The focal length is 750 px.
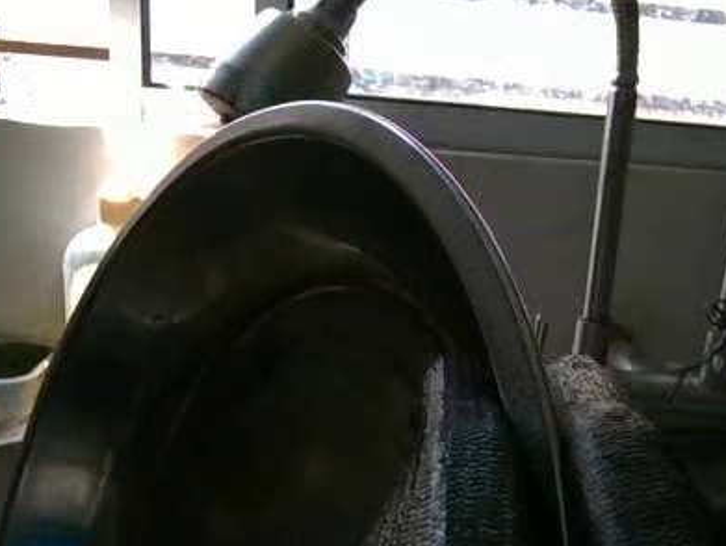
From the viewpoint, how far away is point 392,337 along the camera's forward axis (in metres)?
0.151

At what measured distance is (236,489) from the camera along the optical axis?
0.191 m

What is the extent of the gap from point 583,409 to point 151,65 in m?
0.630

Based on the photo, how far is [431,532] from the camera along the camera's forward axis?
61mm

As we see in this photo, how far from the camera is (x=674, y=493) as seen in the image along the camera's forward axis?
63 millimetres

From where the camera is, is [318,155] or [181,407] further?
[181,407]

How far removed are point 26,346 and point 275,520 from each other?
17.47 inches

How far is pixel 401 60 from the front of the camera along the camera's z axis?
61.4 cm

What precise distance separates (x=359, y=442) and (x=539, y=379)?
85 millimetres

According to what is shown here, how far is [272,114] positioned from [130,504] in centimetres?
12.1

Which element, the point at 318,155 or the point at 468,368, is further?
the point at 318,155

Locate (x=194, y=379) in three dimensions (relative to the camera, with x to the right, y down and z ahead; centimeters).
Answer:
(-4.4, 2.8, 20.5)

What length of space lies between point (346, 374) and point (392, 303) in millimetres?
22

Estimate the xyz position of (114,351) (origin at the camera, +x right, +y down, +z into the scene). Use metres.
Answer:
(-0.064, 0.021, 0.205)

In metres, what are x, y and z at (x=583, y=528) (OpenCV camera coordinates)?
(0.020, 0.023, 0.064)

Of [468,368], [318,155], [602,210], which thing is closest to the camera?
[468,368]

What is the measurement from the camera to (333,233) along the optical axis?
161mm

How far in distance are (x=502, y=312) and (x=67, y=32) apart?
0.703m

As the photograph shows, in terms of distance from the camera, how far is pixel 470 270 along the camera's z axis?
0.295 ft

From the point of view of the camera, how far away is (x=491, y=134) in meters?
0.587

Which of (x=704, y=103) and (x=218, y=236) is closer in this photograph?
(x=218, y=236)

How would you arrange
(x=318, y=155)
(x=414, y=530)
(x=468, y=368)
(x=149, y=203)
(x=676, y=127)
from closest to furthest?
(x=414, y=530) < (x=468, y=368) < (x=318, y=155) < (x=149, y=203) < (x=676, y=127)

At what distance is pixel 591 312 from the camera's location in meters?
0.437
